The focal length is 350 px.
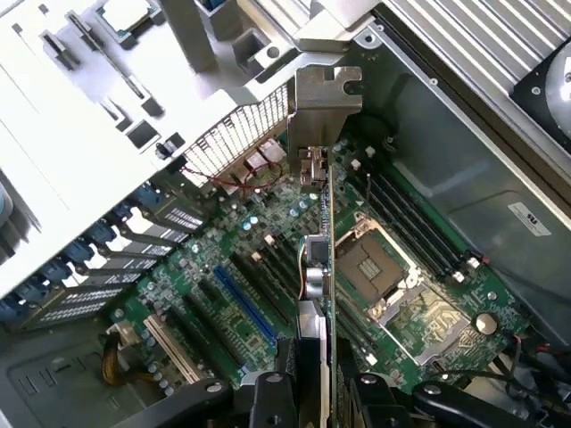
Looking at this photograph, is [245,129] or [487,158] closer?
[487,158]

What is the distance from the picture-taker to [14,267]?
210 millimetres

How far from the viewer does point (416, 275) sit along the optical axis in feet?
1.14

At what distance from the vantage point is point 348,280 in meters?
0.35

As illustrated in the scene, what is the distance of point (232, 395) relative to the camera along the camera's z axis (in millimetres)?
93

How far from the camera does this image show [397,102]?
270 millimetres

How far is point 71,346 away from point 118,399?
0.193 feet

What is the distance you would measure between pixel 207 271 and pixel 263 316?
0.07 metres

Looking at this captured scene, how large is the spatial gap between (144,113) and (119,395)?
0.951 ft

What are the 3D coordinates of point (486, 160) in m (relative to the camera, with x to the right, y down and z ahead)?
(0.132, -0.038, 0.227)

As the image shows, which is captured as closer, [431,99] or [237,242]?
[431,99]

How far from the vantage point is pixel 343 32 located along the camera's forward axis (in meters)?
0.23

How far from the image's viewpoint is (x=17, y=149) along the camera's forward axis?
40.6cm

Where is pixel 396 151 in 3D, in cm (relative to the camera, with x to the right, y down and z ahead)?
(11.0, -6.6, 34.4)

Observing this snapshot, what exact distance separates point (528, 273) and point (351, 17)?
0.829 feet

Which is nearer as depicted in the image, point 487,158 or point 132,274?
point 487,158

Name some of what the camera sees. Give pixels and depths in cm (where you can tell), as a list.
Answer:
- socket (375, 267): 35.2 cm
- bracket (326, 97): 11.5 cm
- gpu (321, 267)

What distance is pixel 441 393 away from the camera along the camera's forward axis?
0.09 m
